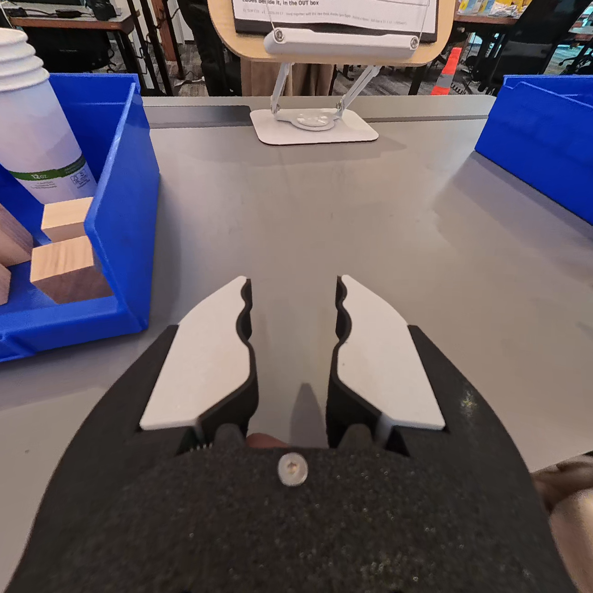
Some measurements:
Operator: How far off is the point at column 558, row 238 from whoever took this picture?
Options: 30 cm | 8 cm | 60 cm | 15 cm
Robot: 30 cm
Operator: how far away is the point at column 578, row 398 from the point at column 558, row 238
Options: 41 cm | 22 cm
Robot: 22 cm
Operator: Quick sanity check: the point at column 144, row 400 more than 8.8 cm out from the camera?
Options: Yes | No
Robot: No
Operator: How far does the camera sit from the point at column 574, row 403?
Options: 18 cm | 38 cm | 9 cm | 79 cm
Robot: 18 cm
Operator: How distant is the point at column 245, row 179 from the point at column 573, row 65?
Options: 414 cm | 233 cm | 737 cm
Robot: 414 cm
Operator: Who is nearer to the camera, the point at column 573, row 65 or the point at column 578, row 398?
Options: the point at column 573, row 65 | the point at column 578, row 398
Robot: the point at column 578, row 398
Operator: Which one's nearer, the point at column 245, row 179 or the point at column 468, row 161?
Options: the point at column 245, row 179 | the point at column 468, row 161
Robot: the point at column 245, row 179
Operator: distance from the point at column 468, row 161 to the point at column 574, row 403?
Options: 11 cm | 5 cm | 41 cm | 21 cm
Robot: 41 cm
